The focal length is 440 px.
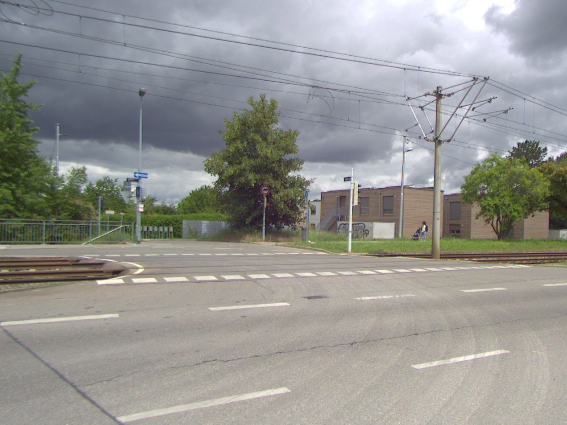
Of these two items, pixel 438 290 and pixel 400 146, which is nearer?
pixel 438 290

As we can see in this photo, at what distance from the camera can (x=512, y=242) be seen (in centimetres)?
2883

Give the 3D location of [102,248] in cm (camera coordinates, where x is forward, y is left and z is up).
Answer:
(1781, 706, -136)

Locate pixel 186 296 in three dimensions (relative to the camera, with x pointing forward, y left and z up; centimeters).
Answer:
(846, 183, -153)

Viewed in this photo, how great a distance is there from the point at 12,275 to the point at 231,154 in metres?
20.1

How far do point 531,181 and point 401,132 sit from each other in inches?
428

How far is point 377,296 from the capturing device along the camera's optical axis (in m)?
8.65

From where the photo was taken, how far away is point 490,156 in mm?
34576

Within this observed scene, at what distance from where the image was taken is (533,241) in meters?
31.1

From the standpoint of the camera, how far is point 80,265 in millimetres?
12619

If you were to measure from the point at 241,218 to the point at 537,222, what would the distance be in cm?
5206

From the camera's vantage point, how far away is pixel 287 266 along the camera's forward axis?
12.4 m

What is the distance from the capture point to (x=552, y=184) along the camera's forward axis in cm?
3503

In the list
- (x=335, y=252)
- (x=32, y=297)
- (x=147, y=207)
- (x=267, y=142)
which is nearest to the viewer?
(x=32, y=297)

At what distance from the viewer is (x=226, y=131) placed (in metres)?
30.1

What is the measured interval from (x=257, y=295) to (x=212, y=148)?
24664mm

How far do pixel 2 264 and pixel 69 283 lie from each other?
5481 millimetres

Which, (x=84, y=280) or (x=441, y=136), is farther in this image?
(x=441, y=136)

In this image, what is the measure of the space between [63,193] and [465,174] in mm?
27695

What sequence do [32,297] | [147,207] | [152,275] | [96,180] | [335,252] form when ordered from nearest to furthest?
[32,297]
[152,275]
[335,252]
[147,207]
[96,180]

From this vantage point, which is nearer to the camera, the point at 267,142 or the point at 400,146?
the point at 267,142

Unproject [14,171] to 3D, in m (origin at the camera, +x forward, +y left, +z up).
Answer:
(25.96, 15.07, 2.22)

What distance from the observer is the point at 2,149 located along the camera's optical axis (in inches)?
1015
